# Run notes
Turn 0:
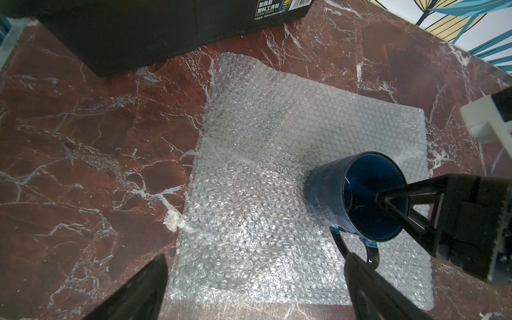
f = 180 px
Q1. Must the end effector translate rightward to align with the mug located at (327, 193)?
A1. yes

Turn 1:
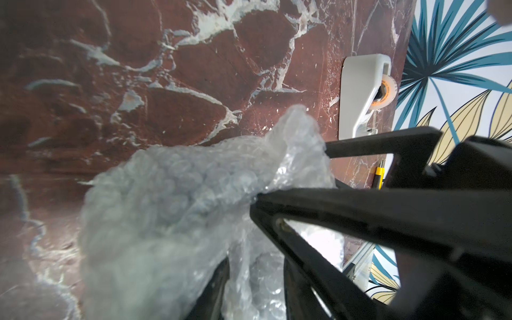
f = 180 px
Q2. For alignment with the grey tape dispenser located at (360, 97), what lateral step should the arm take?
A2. 0.155 meters to the right

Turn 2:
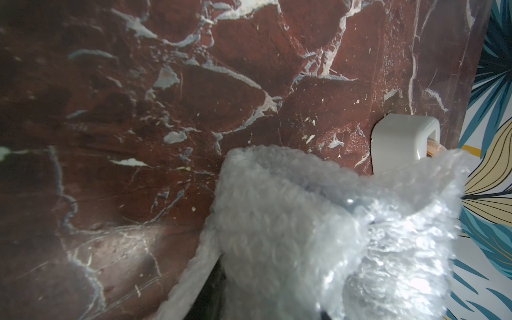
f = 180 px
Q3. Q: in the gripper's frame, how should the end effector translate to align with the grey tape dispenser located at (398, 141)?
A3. 0.162 meters to the right / 0.014 meters up

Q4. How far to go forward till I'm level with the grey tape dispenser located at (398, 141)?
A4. about 0.125 meters

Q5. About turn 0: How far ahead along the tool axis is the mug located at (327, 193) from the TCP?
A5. about 0.113 meters

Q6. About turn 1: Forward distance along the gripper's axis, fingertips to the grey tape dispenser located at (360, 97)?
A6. about 0.211 meters

